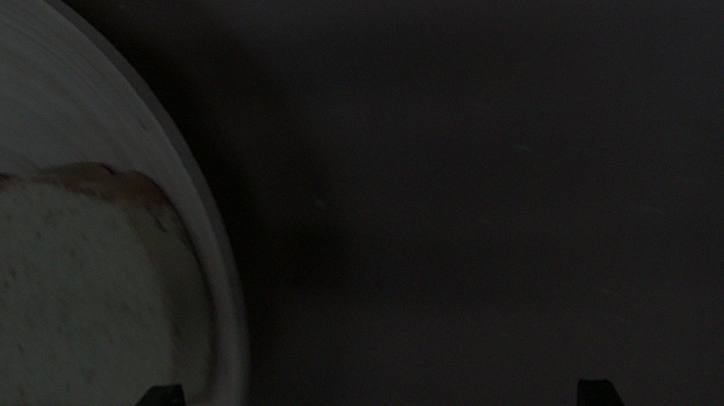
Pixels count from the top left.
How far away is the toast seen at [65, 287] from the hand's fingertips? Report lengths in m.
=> Around 0.179 m, I'd say.
